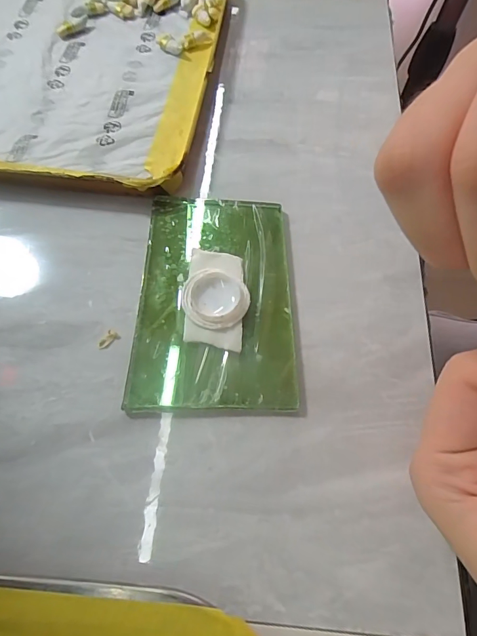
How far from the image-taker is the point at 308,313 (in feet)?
0.570

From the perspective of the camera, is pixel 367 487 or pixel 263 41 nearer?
pixel 367 487

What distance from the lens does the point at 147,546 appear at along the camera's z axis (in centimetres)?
13.3

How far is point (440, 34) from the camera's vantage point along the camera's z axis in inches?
22.70

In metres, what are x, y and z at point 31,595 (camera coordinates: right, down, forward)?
(-0.060, 0.080, 0.110)

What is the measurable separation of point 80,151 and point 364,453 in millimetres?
201

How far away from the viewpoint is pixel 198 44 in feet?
0.801

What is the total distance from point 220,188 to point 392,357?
120 millimetres

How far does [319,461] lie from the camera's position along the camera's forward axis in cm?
14.8

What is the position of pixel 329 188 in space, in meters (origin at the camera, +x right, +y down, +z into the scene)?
(0.048, -0.068, 0.205)

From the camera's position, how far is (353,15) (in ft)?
0.902

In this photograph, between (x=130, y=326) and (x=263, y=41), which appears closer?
(x=130, y=326)

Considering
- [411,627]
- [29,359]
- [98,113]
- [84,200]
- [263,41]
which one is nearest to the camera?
[411,627]

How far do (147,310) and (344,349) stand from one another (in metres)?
0.087

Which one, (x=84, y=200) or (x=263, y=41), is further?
(x=263, y=41)

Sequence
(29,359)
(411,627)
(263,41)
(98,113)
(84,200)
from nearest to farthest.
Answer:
(411,627) → (29,359) → (84,200) → (98,113) → (263,41)

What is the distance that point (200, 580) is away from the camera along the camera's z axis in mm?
129

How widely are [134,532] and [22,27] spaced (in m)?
0.310

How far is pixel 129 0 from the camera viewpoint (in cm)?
26.3

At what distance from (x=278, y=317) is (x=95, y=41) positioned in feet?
0.732

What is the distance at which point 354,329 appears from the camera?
0.171 meters

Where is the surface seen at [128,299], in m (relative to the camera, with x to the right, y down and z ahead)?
(-0.050, -0.008, 0.175)

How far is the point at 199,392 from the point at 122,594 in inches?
2.69
